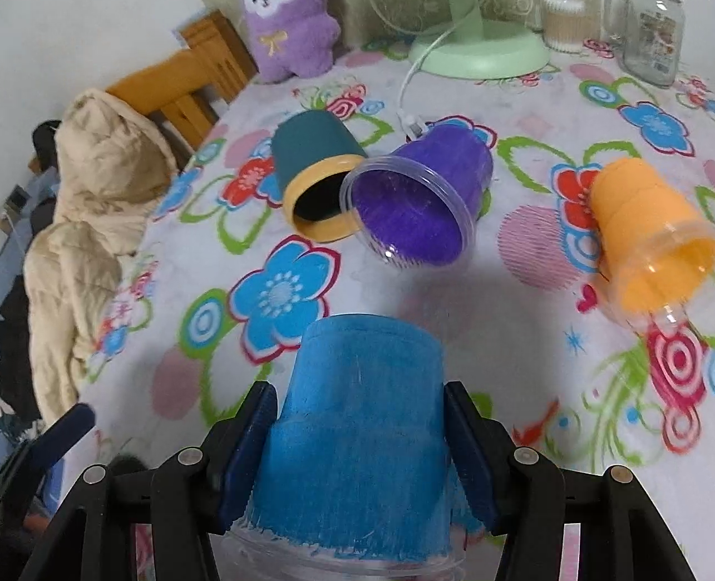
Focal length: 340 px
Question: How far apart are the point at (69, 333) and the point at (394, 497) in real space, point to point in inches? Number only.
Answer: 20.4

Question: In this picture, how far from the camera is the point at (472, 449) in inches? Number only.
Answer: 3.1

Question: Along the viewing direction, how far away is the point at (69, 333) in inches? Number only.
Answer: 14.4

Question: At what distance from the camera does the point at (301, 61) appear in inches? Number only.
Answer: 15.0

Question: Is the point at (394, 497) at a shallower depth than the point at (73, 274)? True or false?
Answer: True.

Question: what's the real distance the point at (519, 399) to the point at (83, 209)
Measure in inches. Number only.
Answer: 30.3

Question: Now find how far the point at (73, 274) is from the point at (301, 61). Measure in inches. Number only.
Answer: 17.1

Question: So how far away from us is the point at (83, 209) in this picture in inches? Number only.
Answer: 20.5

